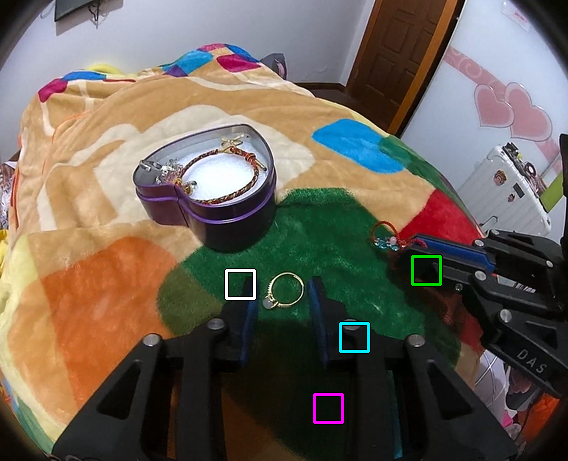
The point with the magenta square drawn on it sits 7.9cm from the camera.
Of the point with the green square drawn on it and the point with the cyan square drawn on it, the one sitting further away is the point with the green square drawn on it.
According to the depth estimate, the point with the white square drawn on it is 11.9cm from the camera.
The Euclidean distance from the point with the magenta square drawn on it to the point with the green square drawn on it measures 9.0cm.
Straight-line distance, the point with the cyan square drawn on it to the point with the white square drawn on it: 7.1cm.
